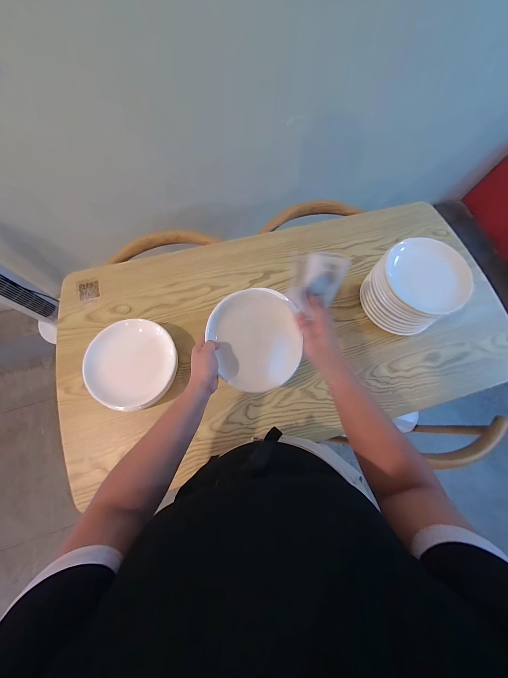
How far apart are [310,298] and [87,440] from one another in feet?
1.856

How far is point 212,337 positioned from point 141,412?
11.69 inches

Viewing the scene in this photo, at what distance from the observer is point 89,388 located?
514mm

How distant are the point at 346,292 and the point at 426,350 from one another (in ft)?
0.825

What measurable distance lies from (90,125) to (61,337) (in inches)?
35.90

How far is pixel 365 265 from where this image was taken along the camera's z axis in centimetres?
70.3

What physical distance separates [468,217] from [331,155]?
1.162 metres

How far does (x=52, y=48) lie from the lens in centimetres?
79.5

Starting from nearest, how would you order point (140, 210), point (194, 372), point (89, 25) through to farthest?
point (194, 372) < point (89, 25) < point (140, 210)

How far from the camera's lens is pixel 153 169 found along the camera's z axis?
114.0 centimetres

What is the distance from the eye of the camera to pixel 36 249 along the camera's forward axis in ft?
3.532

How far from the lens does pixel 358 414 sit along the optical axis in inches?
13.95

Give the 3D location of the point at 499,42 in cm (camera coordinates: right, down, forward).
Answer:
(141.8, -171.0, 138.8)

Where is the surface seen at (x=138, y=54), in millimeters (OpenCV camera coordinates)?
(-433, -1072, 907)

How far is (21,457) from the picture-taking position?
3.650 ft

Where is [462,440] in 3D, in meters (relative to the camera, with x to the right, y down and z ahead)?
(0.544, 0.266, 0.629)

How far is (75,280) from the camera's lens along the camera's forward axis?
654 mm

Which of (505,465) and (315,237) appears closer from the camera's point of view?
(315,237)

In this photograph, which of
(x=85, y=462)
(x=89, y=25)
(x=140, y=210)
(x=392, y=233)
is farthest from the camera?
(x=140, y=210)

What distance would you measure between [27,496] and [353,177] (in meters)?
3.055

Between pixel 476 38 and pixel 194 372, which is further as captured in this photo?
pixel 476 38

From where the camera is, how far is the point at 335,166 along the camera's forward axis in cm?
202.7

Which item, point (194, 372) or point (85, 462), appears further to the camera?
point (85, 462)
